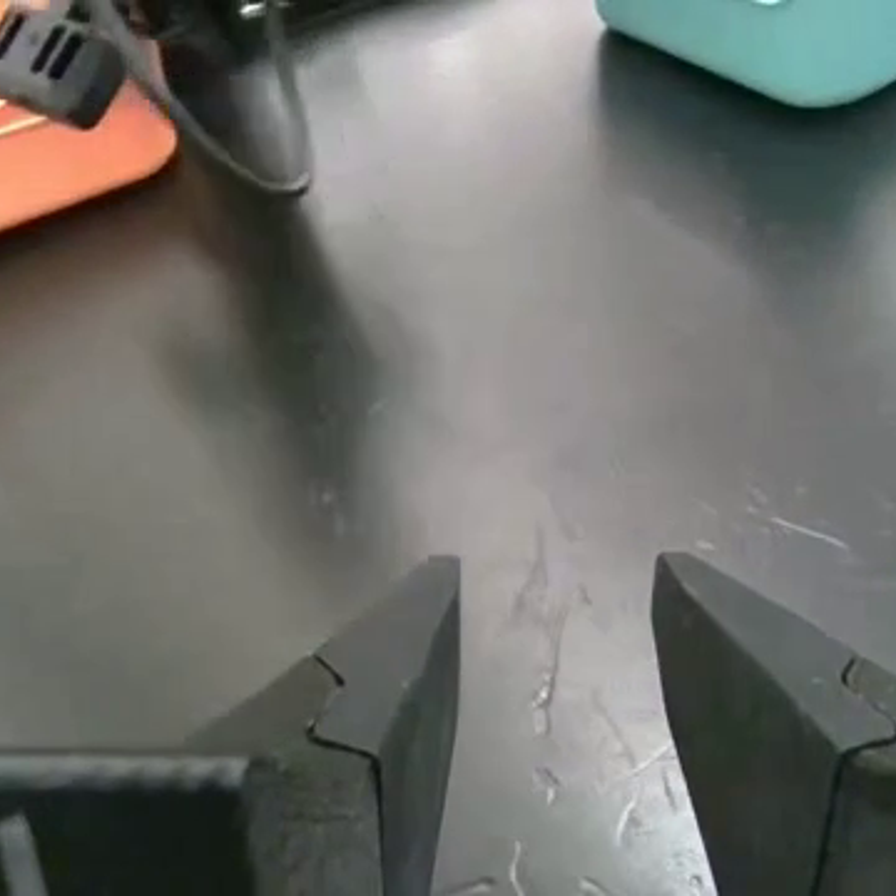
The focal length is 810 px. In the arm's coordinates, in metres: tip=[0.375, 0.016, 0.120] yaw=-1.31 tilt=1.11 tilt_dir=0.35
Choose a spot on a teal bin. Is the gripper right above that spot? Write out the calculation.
Teal bin: pixel (812, 51)
Where the gripper would land: (609, 855)
Offset right in the image ~ 0.128 m
Offset up in the image ~ 0.320 m
Image right, in the arm's axes = (cos(yaw), sin(yaw)) = (cos(-1.31), sin(-1.31)) = (0.258, -0.966)
Image up, in the arm's axes = (-sin(yaw), cos(yaw)) = (0.966, 0.258)
Move = offset right * image right + offset up * image up = 0.128 * (0.258, -0.966) + 0.320 * (0.966, 0.258) = (0.342, -0.041) m
New position = tip + move = (0.375, 0.016) + (0.342, -0.041) = (0.717, -0.025) m
Distance to move = sqrt(0.342**2 + (-0.041)**2) = 0.344 m
Lined up (within 0.02 m)? 0.344 >= 0.02, so no
